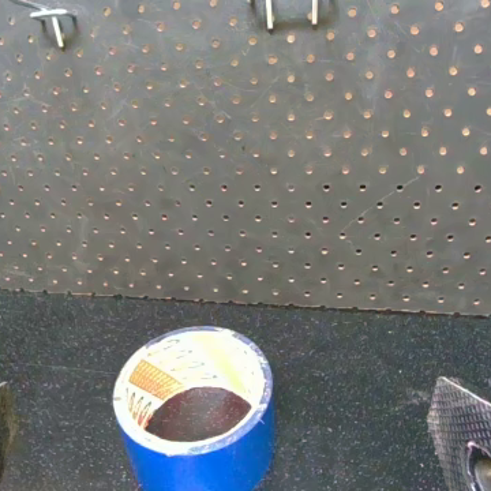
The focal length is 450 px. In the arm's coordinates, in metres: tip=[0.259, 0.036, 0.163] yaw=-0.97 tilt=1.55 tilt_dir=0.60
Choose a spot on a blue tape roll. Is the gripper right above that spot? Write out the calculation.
Blue tape roll: at (194, 409)
Where the gripper would land: below the image
Offset right in the image ≈ -0.033 m
Offset up in the image ≈ 0.134 m
Image right, in the arm's axes = (cos(yaw), sin(yaw)) = (cos(-0.97), sin(-0.97)) = (0.565, -0.825)
Image up, in the arm's axes = (-sin(yaw), cos(yaw)) = (0.825, 0.565)
Move = offset right * image right + offset up * image up = -0.033 * (0.565, -0.825) + 0.134 * (0.825, 0.565) = (0.092, 0.103) m
Target = tip + move = (0.259, 0.036) + (0.092, 0.103) = (0.351, 0.139) m
Distance to move = sqrt(0.092^2 + 0.103^2) = 0.138 m
Lined up (within 0.02 m)? 0.138 >= 0.02, so no
